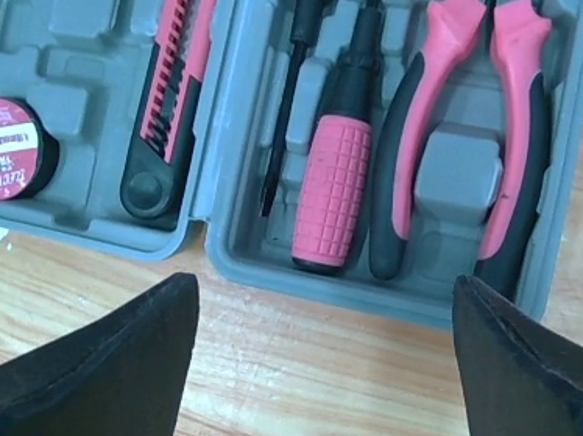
- Swinging the camera to the left, is the round pink tape measure lost from view later or earlier than the middle of the current shot?
= later
- To hold on to the round pink tape measure with a single half-width crop, which side should I cut away, right or left?
= right
